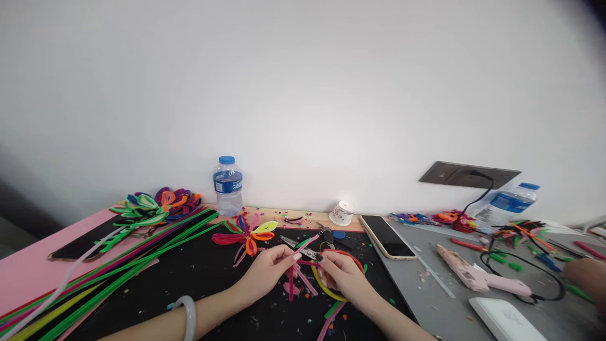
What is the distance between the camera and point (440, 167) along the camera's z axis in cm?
39.2

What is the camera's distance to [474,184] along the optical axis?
44.1cm

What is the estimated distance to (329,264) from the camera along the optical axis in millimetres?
256

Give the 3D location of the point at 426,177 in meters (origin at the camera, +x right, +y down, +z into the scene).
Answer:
(0.346, 0.026, 0.417)

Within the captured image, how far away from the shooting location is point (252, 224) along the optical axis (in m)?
0.391

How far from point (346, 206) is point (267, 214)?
9.46 inches

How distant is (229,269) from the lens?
0.967 feet

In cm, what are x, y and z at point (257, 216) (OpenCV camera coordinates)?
(-12.0, 16.0, 39.2)

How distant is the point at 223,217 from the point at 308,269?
0.893ft

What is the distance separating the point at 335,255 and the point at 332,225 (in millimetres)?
166

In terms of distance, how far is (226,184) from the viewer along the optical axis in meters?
0.343

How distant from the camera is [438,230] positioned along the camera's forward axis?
0.466 meters

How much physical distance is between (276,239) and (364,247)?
0.746 ft

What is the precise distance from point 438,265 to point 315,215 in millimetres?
325

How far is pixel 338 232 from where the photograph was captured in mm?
400

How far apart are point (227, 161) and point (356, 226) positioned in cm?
43.5

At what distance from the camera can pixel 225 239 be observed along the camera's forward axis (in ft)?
1.103

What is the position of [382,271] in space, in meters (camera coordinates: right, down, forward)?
(0.179, 0.301, 0.336)
